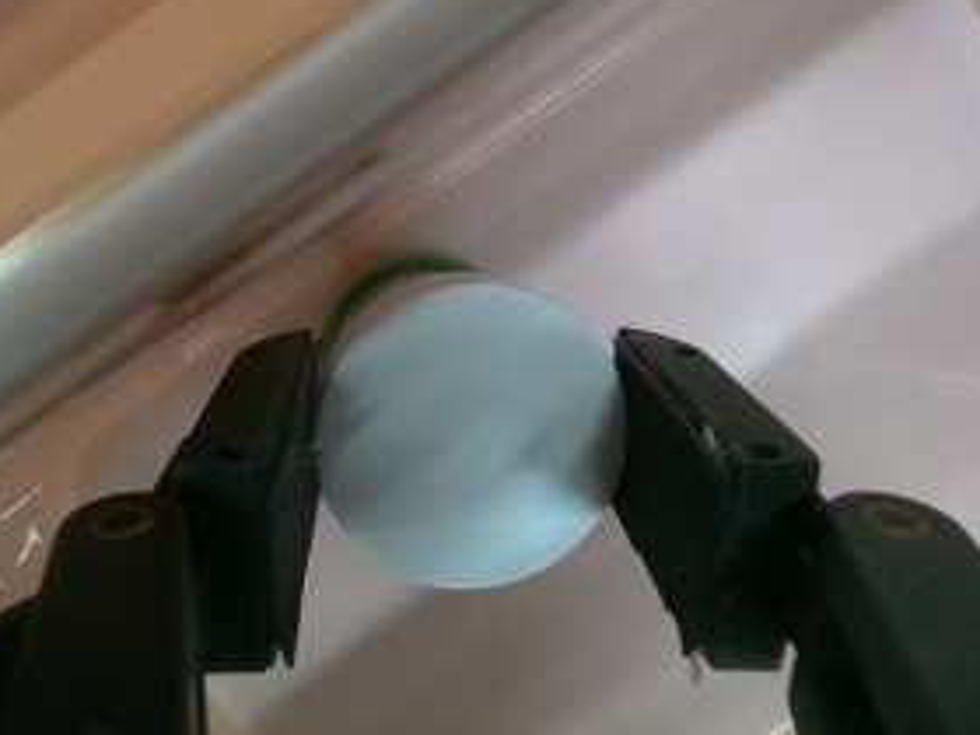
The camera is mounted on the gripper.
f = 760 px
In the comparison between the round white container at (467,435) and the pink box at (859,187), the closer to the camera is the round white container.
